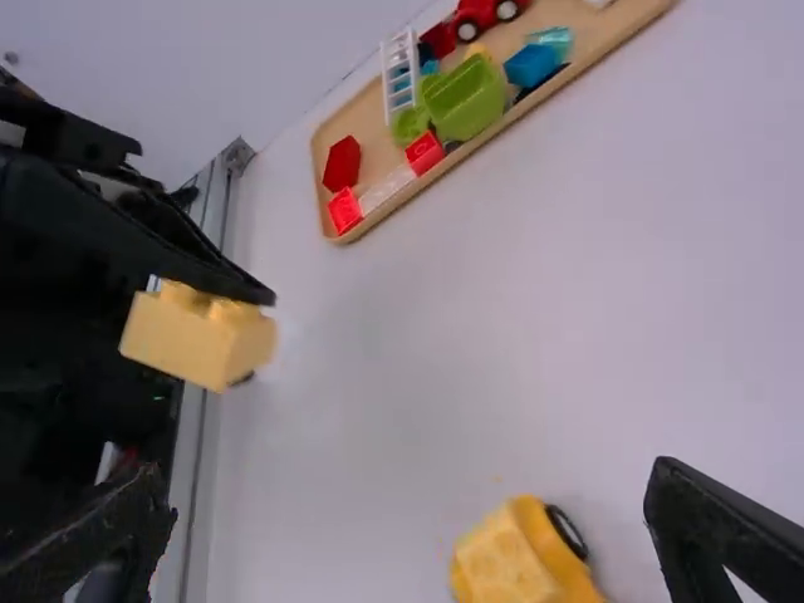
If the arm drove the camera straight at either of the small block at column 425, row 151 or the paler yellow block at column 205, row 339 at the same speed, which would leave more time to stop before impact? Answer in JSON.

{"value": "the small block"}

Looking through the camera, which side of the paler yellow block at column 205, row 339 does the small block at column 425, row 151 not sit on, right or left? Answer in JSON.

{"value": "left"}

Reading the camera's view from left to right, is the gripper reached before the paler yellow block at column 205, row 339? Answer in JSON.

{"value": "no"}

If objects in the photo were listed from top to bottom, which of the small block at column 425, row 151 or the paler yellow block at column 205, row 339 would come earlier? Answer in JSON.

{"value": "the small block"}

